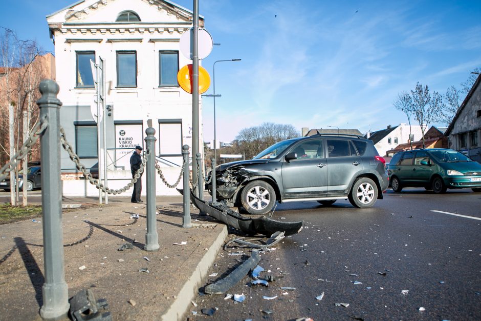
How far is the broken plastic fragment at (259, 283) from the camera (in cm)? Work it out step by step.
Endpoints: (251, 281), (268, 283)
True size ≈ 15.9 cm
Size in the image = √((268 − 251)² + (283 − 281)²) = 17 px
Focal length ≈ 340 px
Depth = focal length × true size ÷ size in the image = 340 × 15.9 ÷ 17 = 318.0 cm
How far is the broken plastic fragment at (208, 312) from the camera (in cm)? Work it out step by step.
Endpoints: (200, 311), (215, 310)
True size ≈ 10.9 cm
Size in the image = √((215 − 200)² + (311 − 310)²) = 15 px
Depth = focal length × true size ÷ size in the image = 340 × 10.9 ÷ 15 = 247.1 cm
